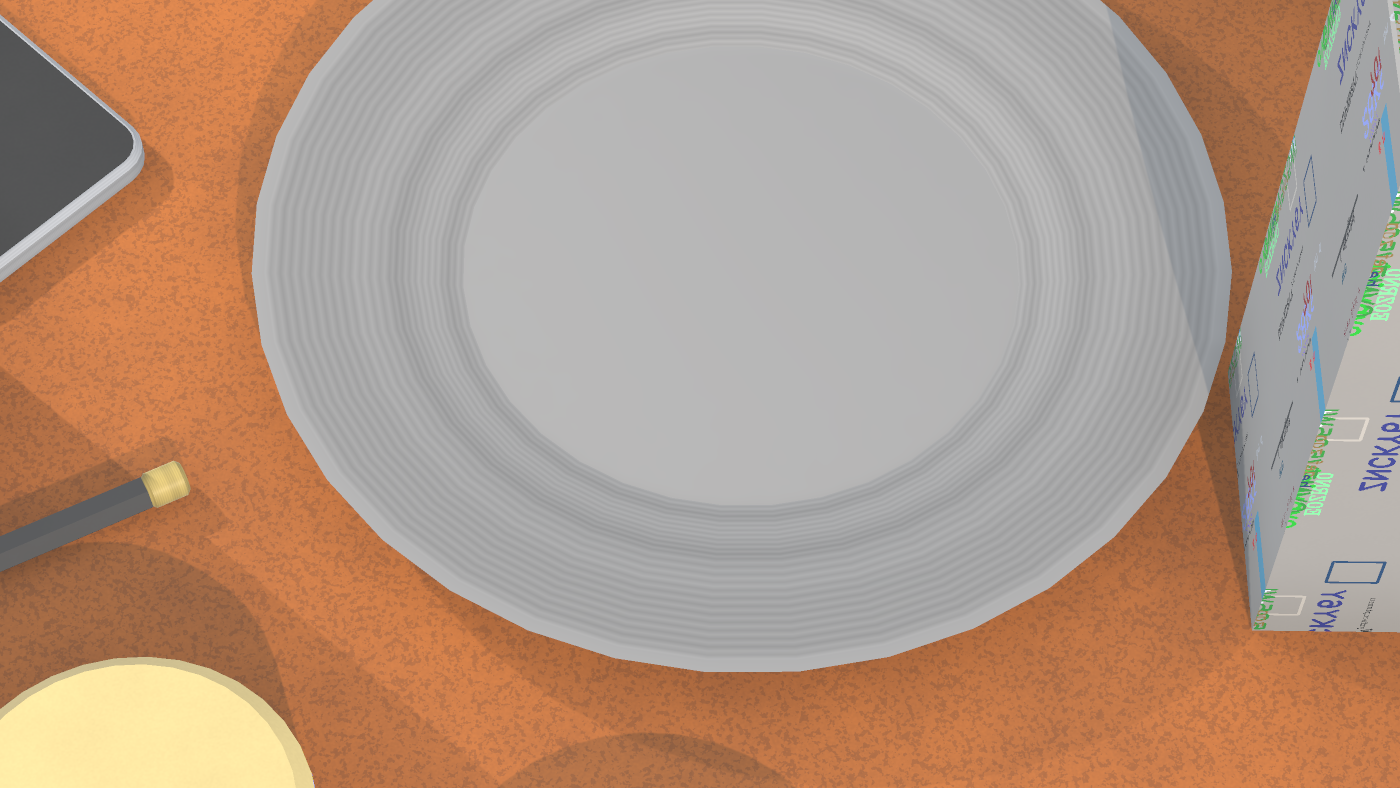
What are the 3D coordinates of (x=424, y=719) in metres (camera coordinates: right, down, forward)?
(-0.065, 0.077, 0.772)

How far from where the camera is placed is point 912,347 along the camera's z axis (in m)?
0.825

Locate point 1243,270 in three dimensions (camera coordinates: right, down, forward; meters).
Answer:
(0.141, -0.032, 0.844)

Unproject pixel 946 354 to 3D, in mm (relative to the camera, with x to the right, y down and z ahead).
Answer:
(62, -10, 824)

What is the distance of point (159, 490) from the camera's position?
0.795 metres

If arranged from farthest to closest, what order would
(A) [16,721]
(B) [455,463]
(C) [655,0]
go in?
(C) [655,0]
(B) [455,463]
(A) [16,721]

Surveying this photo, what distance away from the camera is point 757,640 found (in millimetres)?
767

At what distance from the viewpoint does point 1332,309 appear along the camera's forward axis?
69.5 cm

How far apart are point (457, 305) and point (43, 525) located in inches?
4.65

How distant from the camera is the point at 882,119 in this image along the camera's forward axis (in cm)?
86.3

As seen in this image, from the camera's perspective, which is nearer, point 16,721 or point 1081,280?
point 16,721

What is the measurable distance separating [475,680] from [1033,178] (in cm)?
20.1

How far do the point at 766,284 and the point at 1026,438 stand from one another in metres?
0.080

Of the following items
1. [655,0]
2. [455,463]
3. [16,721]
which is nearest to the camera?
[16,721]

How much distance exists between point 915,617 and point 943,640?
1.8cm

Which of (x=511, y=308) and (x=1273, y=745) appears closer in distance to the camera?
(x=1273, y=745)

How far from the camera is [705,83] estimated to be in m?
0.869

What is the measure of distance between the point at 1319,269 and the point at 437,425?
0.223 meters

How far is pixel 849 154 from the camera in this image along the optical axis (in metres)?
0.857

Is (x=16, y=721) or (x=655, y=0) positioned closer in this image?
(x=16, y=721)

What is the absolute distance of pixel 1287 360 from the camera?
2.446 ft

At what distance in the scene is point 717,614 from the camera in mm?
773
